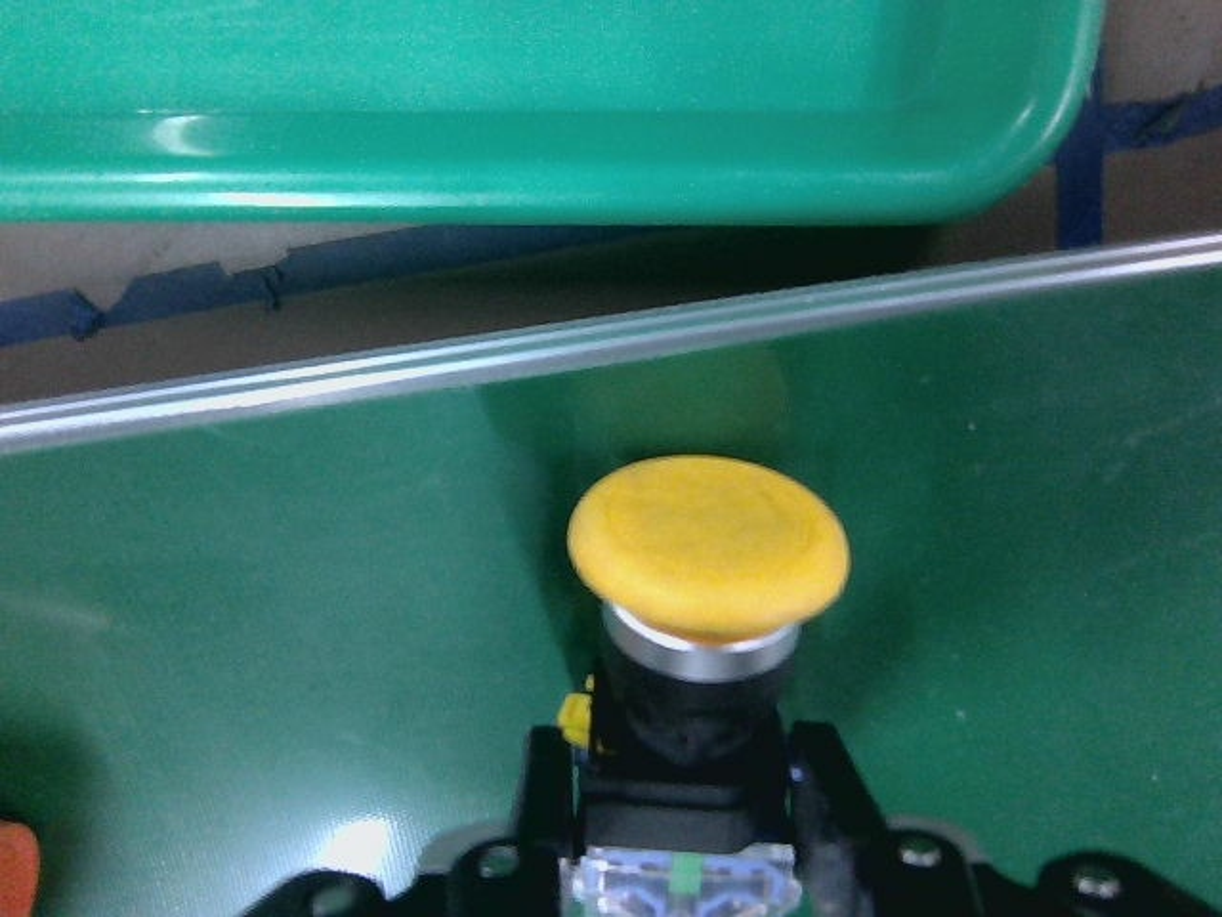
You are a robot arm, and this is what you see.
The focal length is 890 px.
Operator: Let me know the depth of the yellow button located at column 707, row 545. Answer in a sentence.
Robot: In camera coordinates, the yellow button located at column 707, row 545 has a depth of 12.6 cm.
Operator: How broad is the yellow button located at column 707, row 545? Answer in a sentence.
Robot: Measured across, the yellow button located at column 707, row 545 comes to 4.0 cm.
